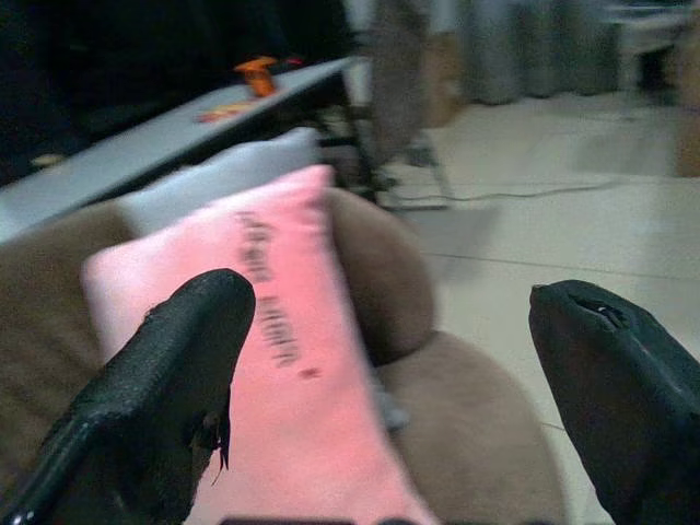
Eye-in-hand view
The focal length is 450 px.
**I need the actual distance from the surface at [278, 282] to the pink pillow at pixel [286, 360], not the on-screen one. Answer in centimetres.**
6.5 centimetres

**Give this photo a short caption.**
Pink pillow on a brown seat

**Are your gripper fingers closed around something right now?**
No, they are apart with nothing held between them.

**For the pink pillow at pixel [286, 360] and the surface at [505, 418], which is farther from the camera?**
the surface at [505, 418]

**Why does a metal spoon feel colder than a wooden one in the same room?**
Metal conducts heat away from your hand faster than wood does.

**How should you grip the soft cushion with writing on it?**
Pinch a corner or edge firmly

